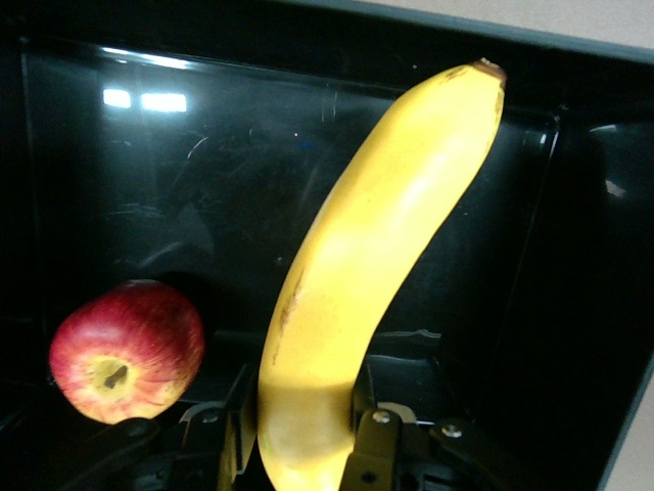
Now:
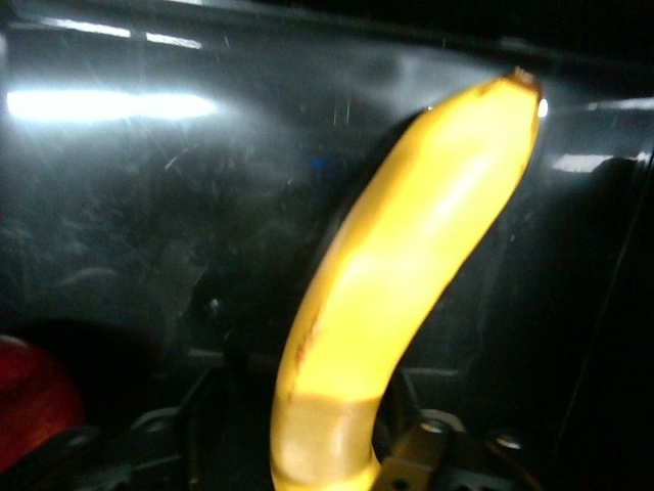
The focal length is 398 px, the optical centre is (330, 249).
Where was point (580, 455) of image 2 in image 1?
[509, 348]
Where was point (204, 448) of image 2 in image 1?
on the gripper
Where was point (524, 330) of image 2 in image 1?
[474, 271]
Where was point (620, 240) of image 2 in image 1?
[530, 214]
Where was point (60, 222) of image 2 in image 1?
[184, 208]
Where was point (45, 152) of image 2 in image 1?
[177, 165]
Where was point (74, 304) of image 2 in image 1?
[189, 261]
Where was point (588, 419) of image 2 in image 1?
[513, 325]
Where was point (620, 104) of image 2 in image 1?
[526, 133]
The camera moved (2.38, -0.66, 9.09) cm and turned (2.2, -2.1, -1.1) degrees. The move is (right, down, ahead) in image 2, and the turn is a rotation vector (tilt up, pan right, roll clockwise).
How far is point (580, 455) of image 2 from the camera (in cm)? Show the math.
Match in image 1: (509, 348)
Lens distortion: small
Corrected for the turn = (509, 348) rotated by (-2.2, 2.1, 1.1) degrees = (527, 370)
Shift in y = 370 - 455 = -85 px
Pixels from centre = 370 - 249 = 121 px
Depth = (focal length * move down - pixels from centre * move ahead) / shift = (398 * (-0.66) - 121 * 9.09) / (-85) = (-262.68 - 1099.89) / (-85) = -1362.57 / (-85) = 16.0 cm
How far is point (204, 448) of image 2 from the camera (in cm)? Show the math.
Match in image 1: it moves with the camera, so can't triangulate
Depth: about 13.4 cm
